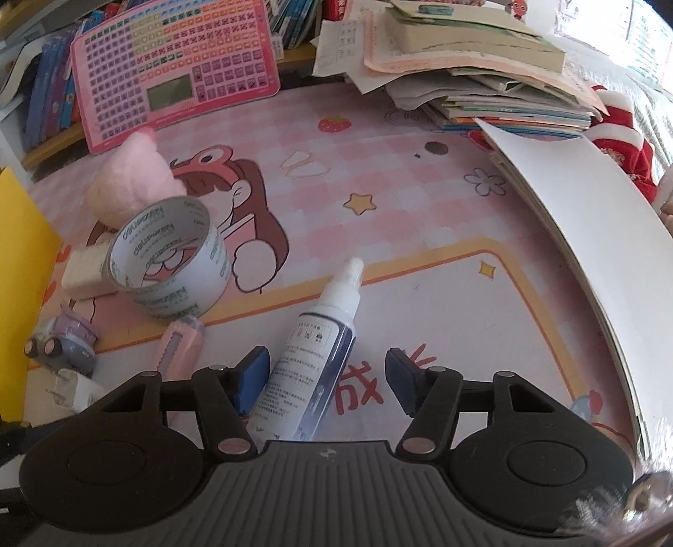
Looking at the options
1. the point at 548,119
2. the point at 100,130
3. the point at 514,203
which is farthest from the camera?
the point at 100,130

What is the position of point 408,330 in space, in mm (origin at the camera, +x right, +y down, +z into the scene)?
(50, 31, 183)

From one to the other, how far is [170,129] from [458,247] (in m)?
0.399

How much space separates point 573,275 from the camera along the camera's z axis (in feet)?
0.629

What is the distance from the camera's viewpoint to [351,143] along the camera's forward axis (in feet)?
0.980

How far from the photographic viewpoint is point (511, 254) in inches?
8.21

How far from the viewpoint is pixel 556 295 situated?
185mm

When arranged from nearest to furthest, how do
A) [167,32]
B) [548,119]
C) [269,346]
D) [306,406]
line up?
[306,406]
[269,346]
[548,119]
[167,32]

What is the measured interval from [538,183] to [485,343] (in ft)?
0.490

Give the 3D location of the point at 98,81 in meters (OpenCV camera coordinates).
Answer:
(-0.342, -0.299, 0.308)

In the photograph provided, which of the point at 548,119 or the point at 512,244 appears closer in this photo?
the point at 512,244

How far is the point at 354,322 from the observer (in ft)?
0.622

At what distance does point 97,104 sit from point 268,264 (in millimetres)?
413

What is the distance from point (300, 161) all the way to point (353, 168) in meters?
0.052

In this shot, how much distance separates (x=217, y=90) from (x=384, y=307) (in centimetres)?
38.3

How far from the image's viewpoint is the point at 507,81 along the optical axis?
0.241m

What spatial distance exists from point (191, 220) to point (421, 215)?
179 millimetres

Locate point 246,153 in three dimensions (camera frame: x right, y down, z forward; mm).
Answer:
(-83, -133, 305)

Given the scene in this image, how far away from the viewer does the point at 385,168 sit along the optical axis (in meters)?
0.271

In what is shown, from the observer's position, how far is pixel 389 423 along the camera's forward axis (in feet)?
0.505

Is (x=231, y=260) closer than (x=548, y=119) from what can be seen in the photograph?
Yes

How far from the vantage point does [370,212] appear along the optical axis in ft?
0.790

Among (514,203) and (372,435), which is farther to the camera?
(514,203)
